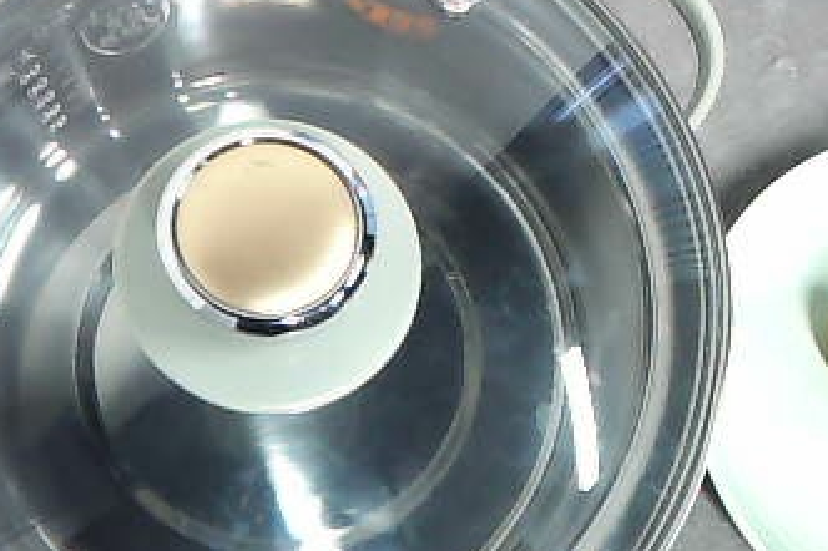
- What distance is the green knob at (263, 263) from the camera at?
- I'd estimate 237mm.
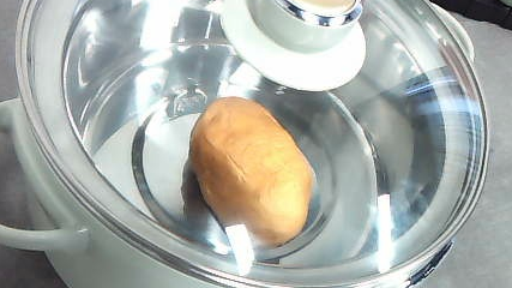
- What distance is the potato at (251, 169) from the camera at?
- I'd estimate 293mm.
